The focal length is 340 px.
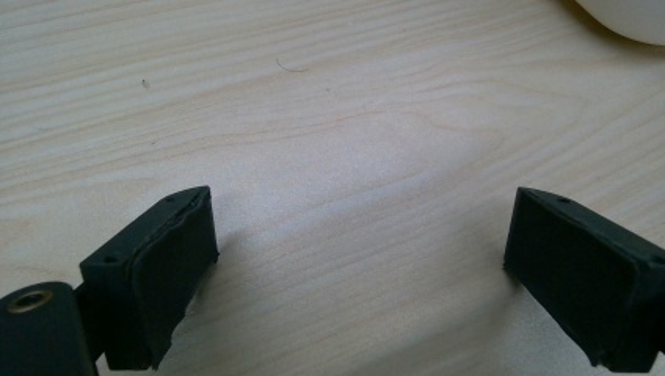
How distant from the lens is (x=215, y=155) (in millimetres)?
115

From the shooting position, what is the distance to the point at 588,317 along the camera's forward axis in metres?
0.063

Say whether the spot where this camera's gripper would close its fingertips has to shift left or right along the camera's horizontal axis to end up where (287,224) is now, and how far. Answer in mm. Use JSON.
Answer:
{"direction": "left", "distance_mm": 23}

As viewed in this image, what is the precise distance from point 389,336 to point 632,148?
0.107m

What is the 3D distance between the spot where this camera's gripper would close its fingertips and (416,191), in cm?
1.9

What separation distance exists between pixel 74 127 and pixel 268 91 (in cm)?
7.0

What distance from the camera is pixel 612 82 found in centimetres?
13.1

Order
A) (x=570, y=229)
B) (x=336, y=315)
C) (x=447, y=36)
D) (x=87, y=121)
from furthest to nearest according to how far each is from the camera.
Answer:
(x=447, y=36) > (x=87, y=121) > (x=336, y=315) > (x=570, y=229)

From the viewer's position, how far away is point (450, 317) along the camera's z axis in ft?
0.299

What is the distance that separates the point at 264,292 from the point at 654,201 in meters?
0.124

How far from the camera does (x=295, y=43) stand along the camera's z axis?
140mm

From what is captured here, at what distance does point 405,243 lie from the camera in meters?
0.101

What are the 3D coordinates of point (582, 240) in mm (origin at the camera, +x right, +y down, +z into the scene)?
(48, 10, 64)

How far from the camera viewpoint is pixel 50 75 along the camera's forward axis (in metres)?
0.132

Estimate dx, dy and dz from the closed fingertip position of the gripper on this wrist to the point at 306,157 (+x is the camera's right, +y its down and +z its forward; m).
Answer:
(-0.018, -0.018, 0.001)

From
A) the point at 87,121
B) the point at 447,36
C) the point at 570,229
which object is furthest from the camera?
the point at 447,36

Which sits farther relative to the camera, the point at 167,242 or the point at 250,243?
the point at 250,243

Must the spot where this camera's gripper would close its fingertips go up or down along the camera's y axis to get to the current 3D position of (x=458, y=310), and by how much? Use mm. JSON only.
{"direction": "down", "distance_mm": 26}

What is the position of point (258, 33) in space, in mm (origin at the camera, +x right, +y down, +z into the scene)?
(-31, -65, 143)

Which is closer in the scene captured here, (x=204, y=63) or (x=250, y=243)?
(x=250, y=243)

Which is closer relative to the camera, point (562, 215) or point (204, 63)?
point (562, 215)

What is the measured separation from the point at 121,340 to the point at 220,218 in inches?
1.80

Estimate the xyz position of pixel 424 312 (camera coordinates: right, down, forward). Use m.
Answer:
(0.025, 0.034, 0.092)

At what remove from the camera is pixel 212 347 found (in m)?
0.088

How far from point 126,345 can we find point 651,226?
0.143 metres

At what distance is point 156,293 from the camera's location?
66mm

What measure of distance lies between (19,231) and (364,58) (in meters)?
0.130
